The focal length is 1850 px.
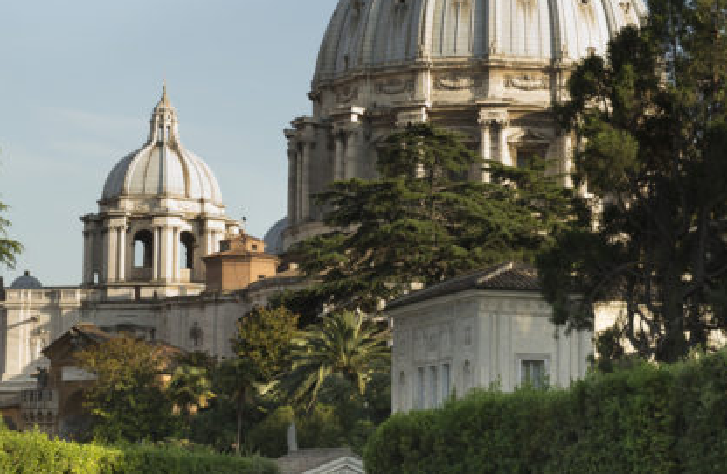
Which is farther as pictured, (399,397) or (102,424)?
(102,424)

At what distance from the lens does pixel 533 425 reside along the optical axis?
2901cm

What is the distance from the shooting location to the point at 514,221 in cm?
6913

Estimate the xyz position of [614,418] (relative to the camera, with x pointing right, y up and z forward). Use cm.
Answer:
(351, -254, 2596)

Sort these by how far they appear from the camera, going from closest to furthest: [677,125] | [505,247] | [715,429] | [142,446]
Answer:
1. [715,429]
2. [142,446]
3. [677,125]
4. [505,247]

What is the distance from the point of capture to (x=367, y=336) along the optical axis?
70.0 meters

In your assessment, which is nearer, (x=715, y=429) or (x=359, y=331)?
(x=715, y=429)

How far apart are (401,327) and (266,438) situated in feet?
35.8

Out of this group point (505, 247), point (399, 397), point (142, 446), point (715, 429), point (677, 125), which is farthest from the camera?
point (505, 247)

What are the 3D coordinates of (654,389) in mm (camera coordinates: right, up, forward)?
(3894, -2034, 24826)

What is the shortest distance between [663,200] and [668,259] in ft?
4.54

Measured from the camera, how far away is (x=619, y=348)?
42.2 m

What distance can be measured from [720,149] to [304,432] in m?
27.0

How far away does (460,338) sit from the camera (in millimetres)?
52696

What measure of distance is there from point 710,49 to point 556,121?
5728 mm

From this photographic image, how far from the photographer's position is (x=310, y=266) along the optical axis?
7252cm

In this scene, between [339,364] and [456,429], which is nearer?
[456,429]

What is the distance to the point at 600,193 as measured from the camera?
4247 centimetres

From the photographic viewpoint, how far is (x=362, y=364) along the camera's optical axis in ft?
224

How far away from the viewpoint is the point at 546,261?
4348 cm

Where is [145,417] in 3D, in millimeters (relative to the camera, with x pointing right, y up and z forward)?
(-8960, -7412, 76397)

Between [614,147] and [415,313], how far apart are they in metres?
16.0

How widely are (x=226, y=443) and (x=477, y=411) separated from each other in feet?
133
